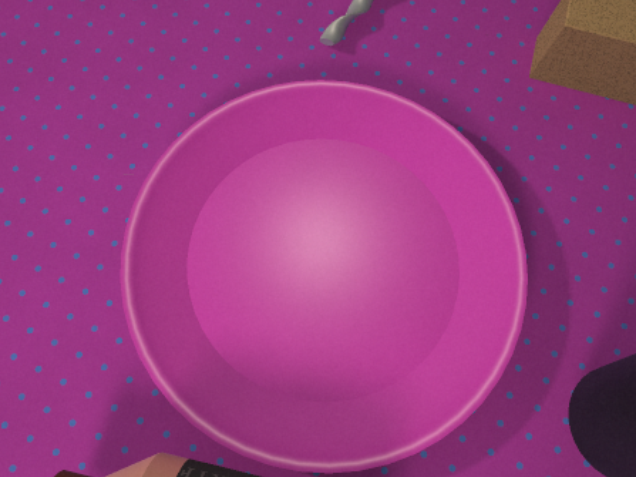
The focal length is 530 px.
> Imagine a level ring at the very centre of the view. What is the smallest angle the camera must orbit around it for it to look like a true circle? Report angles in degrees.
19
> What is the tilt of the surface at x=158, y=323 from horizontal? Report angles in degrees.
23
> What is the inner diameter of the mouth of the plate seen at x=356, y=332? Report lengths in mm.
204
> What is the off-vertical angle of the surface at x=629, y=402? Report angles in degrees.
6
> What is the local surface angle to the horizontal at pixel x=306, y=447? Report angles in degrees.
25
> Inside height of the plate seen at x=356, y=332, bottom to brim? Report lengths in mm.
12
